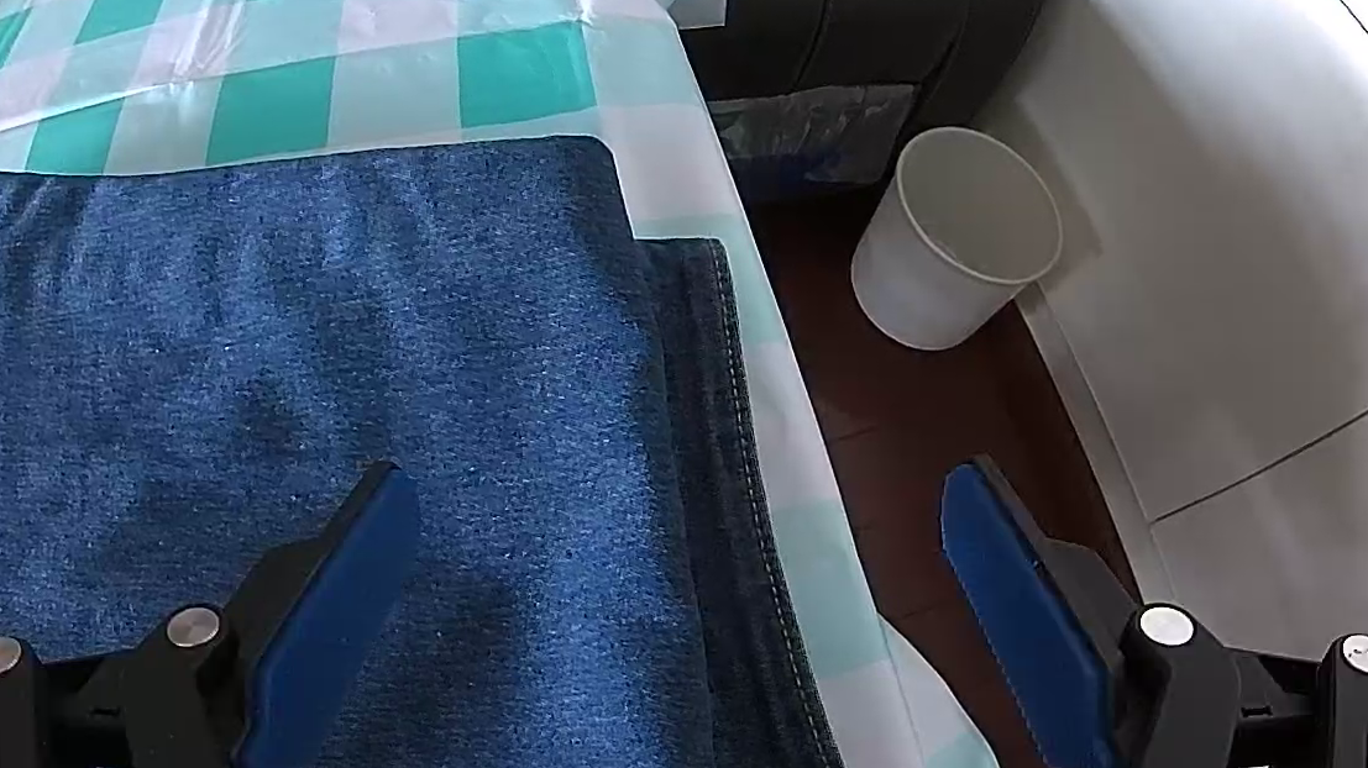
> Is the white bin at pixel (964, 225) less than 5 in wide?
No
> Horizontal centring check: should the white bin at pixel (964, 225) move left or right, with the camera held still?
Left
